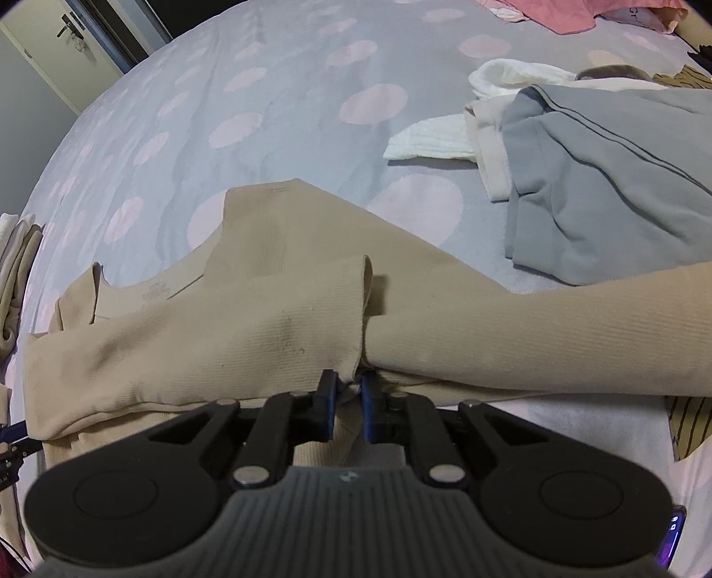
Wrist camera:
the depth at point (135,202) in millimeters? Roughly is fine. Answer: Close to 354 mm.
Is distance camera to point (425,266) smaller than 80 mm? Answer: no
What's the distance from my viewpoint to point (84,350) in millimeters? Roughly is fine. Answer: Point (84,350) sits about 225 mm away.
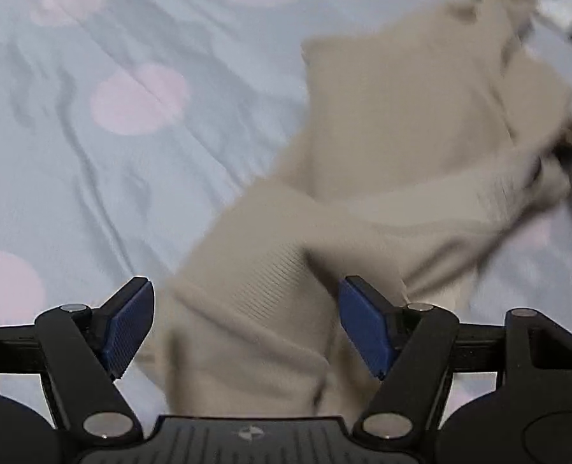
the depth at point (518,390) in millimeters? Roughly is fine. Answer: Close to 68 mm.
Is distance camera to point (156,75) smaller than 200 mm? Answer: no
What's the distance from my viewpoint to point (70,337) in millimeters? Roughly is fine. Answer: Point (70,337) sits about 85 mm away.
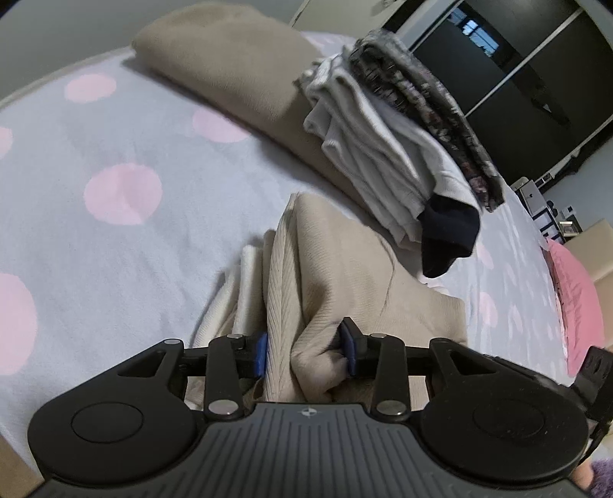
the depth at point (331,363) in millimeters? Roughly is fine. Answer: Close to 116 mm.
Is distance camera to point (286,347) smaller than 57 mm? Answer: no
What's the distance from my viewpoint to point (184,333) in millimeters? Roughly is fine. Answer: Point (184,333) sits about 181 mm away.
